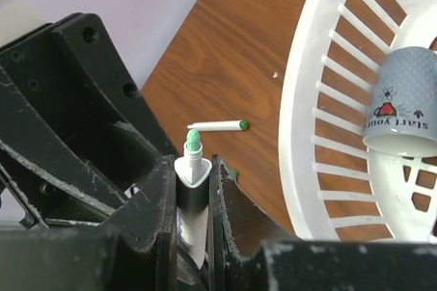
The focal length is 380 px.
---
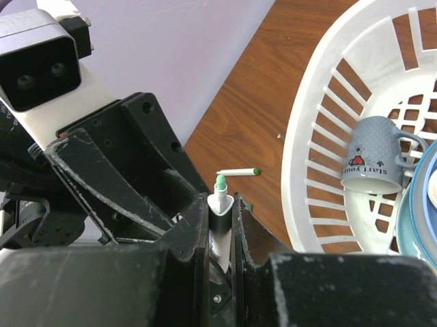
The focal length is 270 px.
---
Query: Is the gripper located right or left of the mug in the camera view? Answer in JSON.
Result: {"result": "left"}
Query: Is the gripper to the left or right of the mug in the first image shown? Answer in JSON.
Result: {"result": "left"}
